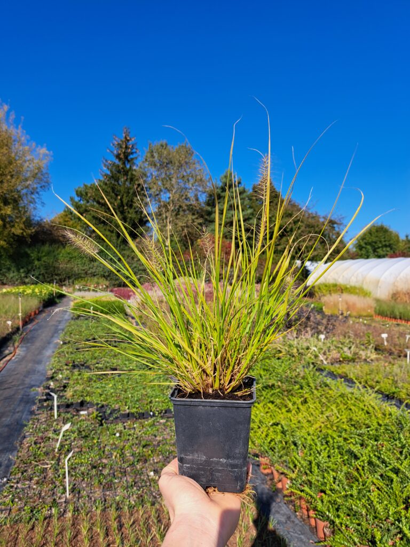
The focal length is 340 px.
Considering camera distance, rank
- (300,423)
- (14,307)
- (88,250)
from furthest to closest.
1. (14,307)
2. (300,423)
3. (88,250)

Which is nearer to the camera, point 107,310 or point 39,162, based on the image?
point 107,310

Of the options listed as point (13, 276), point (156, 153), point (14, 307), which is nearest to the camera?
point (14, 307)

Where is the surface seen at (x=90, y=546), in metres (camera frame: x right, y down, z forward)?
(-0.63, 1.49, 1.85)

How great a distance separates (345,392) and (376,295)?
38.2 feet

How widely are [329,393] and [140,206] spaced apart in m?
2.79

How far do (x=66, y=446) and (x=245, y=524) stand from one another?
5.15 feet

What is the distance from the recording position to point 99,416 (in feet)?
11.0

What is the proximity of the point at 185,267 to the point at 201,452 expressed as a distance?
59cm

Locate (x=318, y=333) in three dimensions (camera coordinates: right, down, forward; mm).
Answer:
(2163, 1135, 6445)

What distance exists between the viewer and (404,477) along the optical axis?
202cm

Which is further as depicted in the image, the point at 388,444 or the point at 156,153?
the point at 156,153

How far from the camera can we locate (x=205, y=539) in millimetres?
834

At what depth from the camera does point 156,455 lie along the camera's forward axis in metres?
2.71

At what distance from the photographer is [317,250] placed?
12867mm

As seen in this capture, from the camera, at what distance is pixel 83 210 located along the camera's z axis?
12.9 meters

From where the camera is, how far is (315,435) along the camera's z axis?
259 cm

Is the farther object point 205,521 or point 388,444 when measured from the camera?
point 388,444

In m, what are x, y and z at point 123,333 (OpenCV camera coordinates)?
(-0.28, 0.20, 1.14)

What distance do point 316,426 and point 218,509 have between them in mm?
2033

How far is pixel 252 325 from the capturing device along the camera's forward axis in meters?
1.25

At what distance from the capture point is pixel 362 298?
11.0 m

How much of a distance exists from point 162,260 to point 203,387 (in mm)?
437
